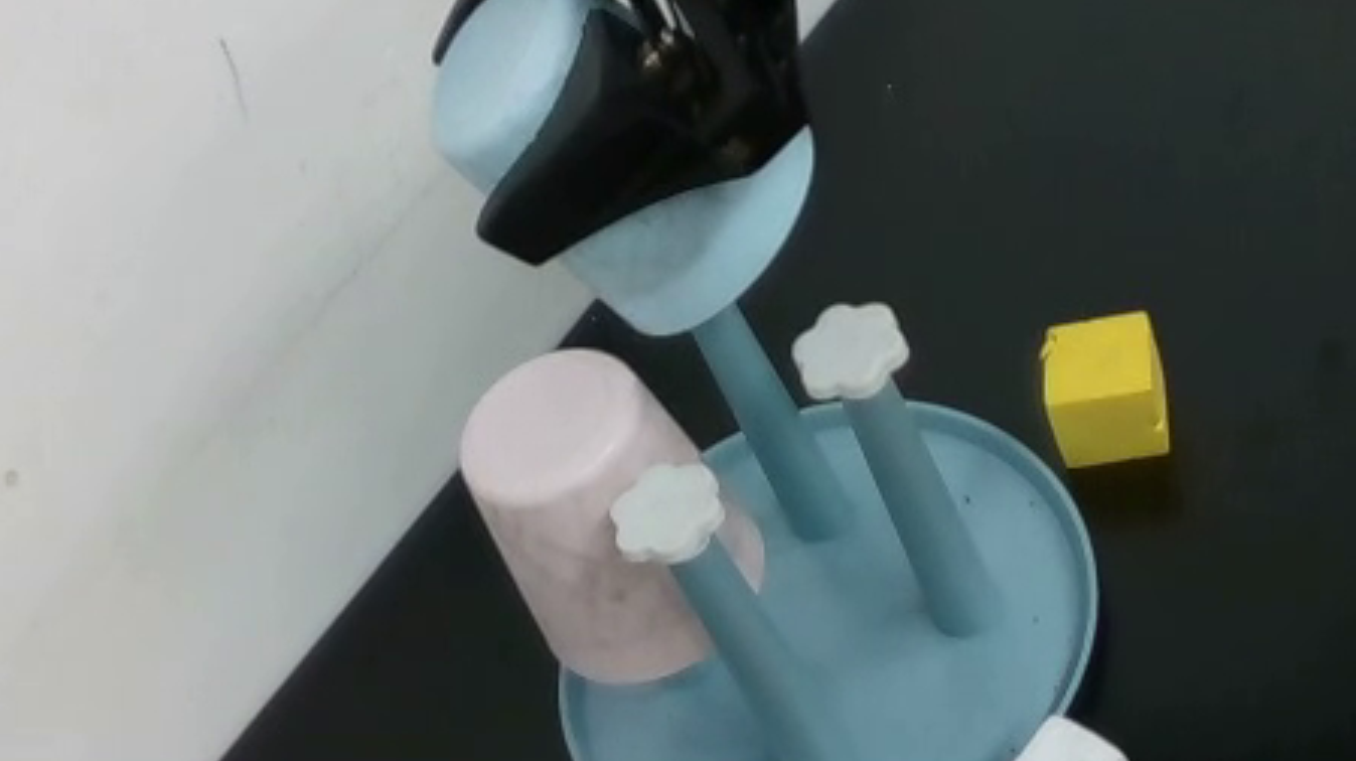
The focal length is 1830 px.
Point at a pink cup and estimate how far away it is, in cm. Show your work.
Pixel: (569, 430)
Endpoints: (528, 362), (681, 668)
Size in the image = sqrt((681 - 528)**2 + (668 - 362)**2) = 342 px
Physical size ~ 10.6 cm
Distance = focal length * physical size / size in the image = 1830 * 10.6 / 342 = 56.7 cm
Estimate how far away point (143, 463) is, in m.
0.648
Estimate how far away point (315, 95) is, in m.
0.672
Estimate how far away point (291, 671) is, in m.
0.724
